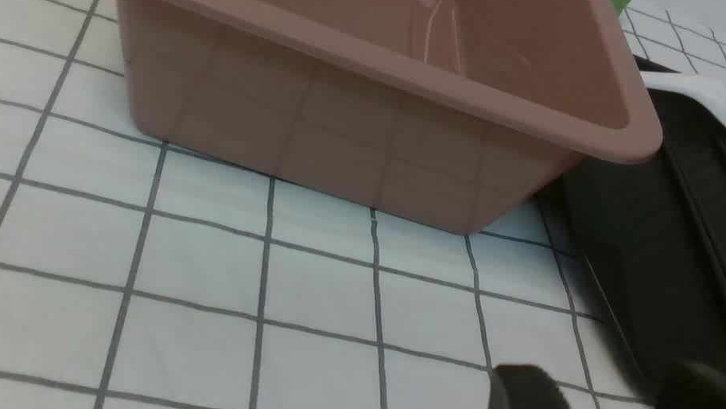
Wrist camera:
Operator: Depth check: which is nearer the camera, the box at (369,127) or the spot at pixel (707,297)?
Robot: the box at (369,127)
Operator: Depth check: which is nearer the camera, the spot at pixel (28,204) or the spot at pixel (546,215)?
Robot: the spot at pixel (28,204)
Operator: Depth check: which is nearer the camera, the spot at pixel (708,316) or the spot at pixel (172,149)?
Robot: the spot at pixel (172,149)
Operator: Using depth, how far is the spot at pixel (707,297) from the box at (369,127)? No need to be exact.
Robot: 21 cm
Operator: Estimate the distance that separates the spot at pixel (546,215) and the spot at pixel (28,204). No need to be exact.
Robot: 25 cm
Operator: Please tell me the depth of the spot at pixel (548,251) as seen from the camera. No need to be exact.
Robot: 35 cm
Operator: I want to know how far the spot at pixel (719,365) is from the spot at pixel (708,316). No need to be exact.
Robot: 3 cm
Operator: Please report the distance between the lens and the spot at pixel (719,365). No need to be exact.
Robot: 34 cm
